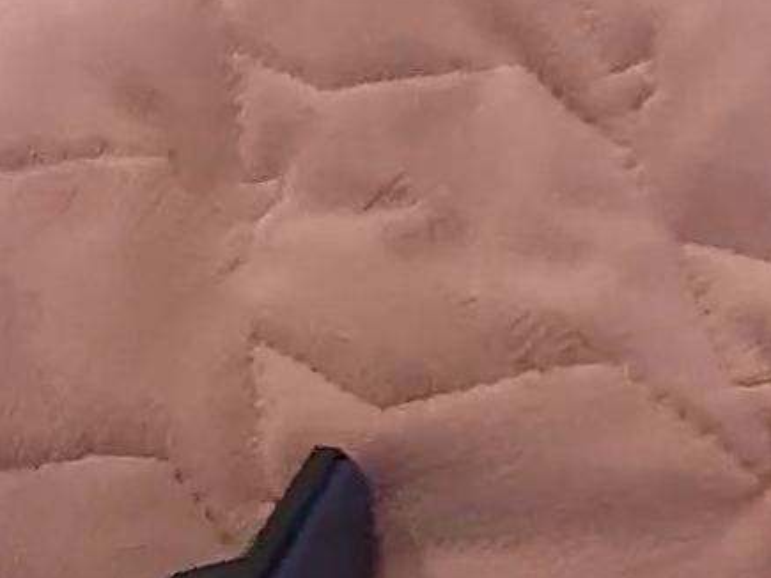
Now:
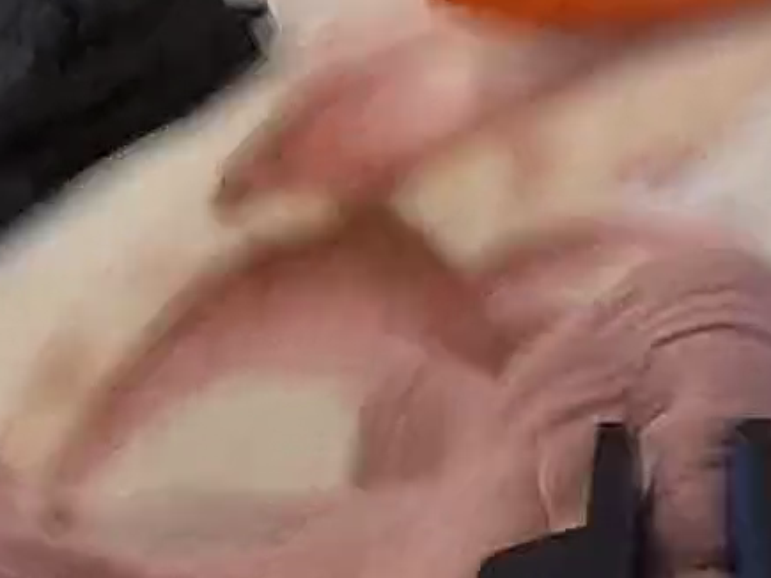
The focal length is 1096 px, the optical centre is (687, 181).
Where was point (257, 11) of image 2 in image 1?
out of view
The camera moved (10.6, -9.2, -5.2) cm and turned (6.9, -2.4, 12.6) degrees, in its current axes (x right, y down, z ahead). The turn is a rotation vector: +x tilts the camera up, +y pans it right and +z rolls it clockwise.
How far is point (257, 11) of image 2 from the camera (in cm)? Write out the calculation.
Match in image 1: out of view, so can't triangulate
Depth ~ 67.7 cm
